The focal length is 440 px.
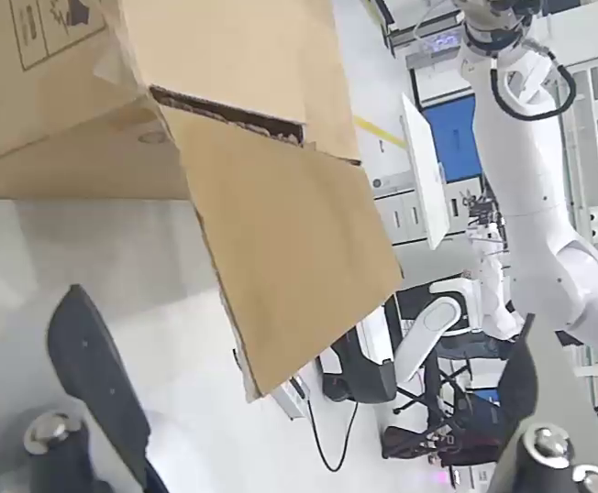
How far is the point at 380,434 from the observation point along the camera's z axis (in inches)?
108.01

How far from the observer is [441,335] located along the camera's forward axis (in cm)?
218.9

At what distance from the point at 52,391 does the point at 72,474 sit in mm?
17

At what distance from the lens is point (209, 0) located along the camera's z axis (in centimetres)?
22.0

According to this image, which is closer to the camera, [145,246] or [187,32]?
[187,32]

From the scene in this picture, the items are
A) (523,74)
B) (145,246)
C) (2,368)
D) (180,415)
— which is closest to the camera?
(2,368)

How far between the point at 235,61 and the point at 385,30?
5131 mm

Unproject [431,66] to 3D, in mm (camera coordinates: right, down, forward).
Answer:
(1578, -2140, 5417)

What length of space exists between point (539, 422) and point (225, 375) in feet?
4.60

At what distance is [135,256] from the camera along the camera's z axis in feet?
1.20

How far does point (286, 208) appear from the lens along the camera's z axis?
0.25m

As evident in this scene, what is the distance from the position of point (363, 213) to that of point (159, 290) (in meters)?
0.19

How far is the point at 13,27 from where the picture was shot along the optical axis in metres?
0.19

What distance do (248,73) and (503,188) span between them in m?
0.42

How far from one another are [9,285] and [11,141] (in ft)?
0.36

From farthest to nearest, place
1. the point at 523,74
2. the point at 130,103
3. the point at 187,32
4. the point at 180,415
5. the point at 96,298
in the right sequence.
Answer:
the point at 180,415
the point at 523,74
the point at 96,298
the point at 187,32
the point at 130,103

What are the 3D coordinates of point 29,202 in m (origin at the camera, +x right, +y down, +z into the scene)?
(-0.175, -0.029, 0.289)

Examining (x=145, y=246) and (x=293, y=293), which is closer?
(x=293, y=293)

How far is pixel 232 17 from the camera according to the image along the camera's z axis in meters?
0.24

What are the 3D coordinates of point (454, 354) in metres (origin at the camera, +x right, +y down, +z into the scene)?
(0.811, 0.559, 2.218)

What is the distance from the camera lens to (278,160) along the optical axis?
0.26 m

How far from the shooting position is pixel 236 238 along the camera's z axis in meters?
0.19

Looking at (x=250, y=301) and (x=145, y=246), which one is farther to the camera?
(x=145, y=246)
